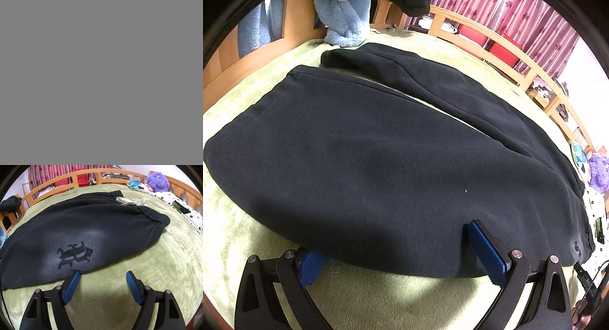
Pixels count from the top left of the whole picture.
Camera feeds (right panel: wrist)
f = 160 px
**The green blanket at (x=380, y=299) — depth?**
approx. 8.2cm

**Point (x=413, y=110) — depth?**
approx. 16.8cm

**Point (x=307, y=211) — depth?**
approx. 9.0cm

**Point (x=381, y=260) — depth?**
approx. 9.2cm

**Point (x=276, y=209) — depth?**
approx. 8.2cm

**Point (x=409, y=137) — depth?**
approx. 15.2cm

